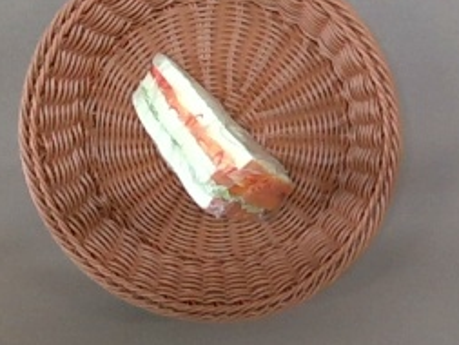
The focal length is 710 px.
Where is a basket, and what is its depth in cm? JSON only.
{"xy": [240, 15], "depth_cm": 56.1}
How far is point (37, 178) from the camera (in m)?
0.55
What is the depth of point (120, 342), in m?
0.64
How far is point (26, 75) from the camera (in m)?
0.53
